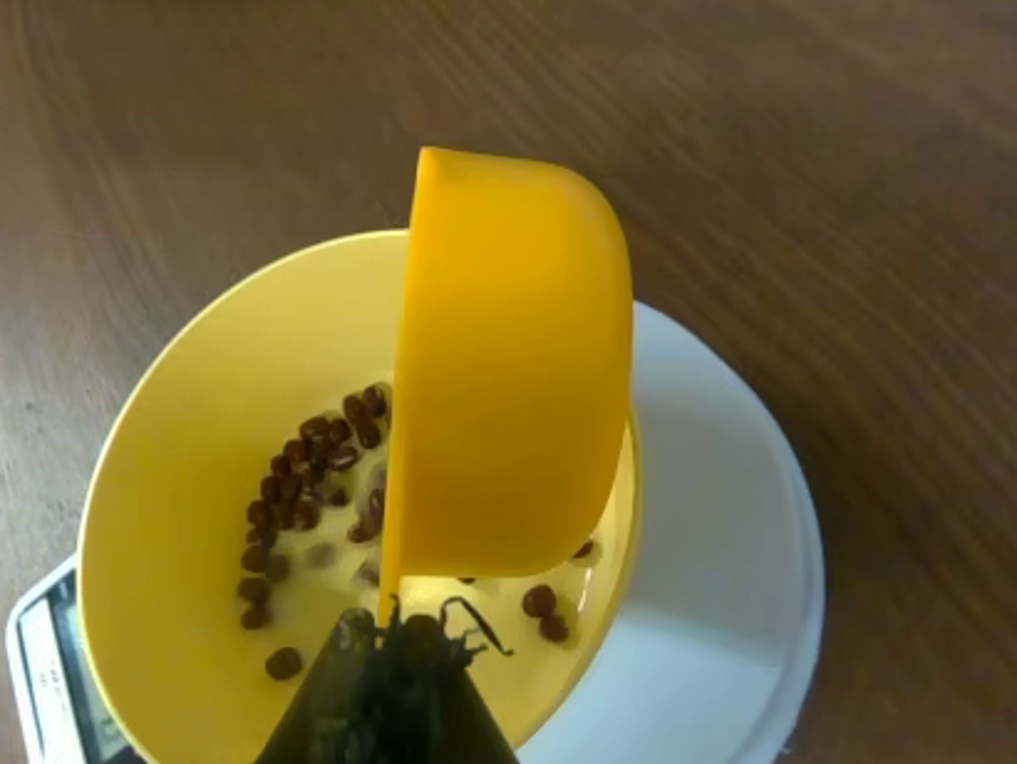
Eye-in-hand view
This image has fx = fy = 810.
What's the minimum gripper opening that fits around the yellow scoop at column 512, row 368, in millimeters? 28 millimeters
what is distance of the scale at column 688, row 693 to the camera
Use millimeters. 161 millimeters
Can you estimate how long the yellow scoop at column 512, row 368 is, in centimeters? 5.6 centimeters
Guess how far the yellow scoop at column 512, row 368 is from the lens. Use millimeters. 95 millimeters
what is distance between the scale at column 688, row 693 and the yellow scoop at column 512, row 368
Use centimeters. 10.4 centimeters
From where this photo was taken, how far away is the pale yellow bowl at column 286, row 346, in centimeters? 20.3 centimeters
